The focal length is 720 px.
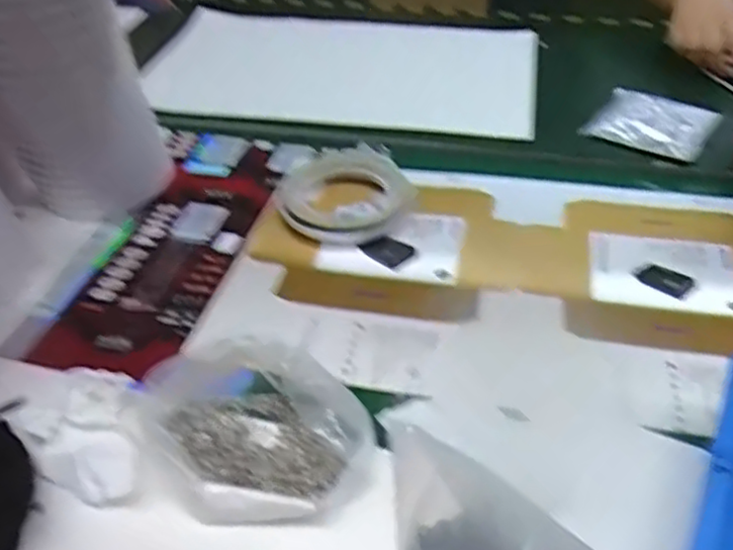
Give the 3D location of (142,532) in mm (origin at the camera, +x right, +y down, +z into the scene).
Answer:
(-137, 157, 442)

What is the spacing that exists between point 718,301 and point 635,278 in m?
0.068

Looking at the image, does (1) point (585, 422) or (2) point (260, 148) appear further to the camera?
(2) point (260, 148)

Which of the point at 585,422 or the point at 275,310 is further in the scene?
the point at 275,310

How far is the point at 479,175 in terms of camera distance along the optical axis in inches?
28.58

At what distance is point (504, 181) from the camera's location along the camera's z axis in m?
0.722

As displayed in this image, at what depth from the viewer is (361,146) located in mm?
759

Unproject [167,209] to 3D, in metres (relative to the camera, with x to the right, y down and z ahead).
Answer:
(-0.196, -0.064, 0.711)

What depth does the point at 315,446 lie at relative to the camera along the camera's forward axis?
48.2 cm

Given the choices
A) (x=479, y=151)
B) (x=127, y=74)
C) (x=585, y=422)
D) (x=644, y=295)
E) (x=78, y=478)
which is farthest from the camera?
(x=479, y=151)

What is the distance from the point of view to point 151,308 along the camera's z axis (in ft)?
1.990

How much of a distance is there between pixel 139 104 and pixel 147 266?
0.564ft

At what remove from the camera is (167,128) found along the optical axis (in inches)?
30.67

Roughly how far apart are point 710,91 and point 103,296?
88.1 centimetres

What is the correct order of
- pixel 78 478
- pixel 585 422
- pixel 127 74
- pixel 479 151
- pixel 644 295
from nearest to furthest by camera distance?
pixel 78 478 → pixel 585 422 → pixel 644 295 → pixel 127 74 → pixel 479 151

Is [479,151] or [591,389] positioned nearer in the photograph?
[591,389]

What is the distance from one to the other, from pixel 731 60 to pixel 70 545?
0.843 meters

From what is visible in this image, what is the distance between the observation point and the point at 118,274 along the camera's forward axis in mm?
646

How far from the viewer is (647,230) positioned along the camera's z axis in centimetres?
66.6

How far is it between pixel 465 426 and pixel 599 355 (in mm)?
124

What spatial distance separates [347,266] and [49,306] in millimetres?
261

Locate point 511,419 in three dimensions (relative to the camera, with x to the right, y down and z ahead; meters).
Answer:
(0.105, 0.104, 0.517)

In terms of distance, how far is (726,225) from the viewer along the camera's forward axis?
65.7cm
